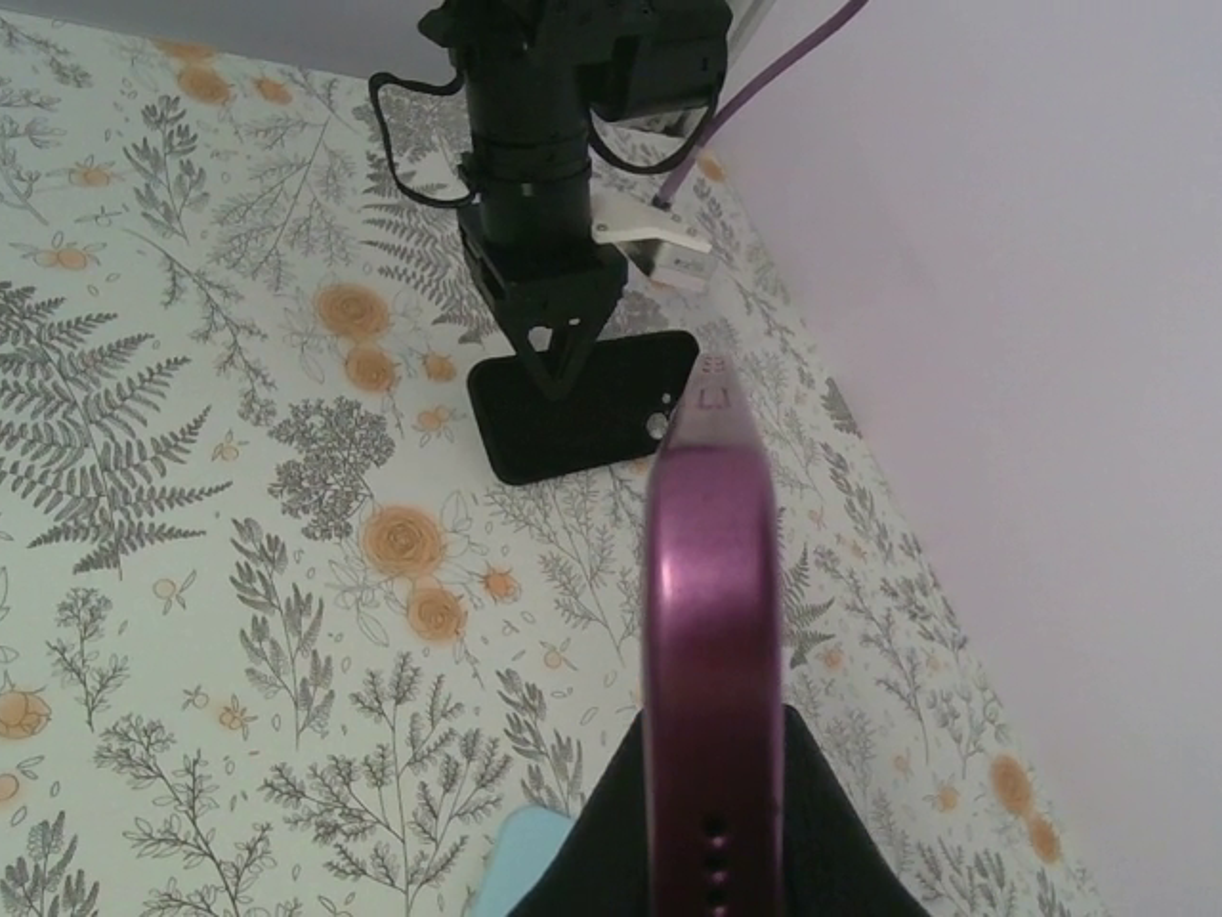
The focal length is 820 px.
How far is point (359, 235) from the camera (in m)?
0.50
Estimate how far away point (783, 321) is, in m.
0.70
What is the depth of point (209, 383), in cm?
40.5
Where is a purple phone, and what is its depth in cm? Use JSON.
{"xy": [711, 616], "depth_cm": 6.3}
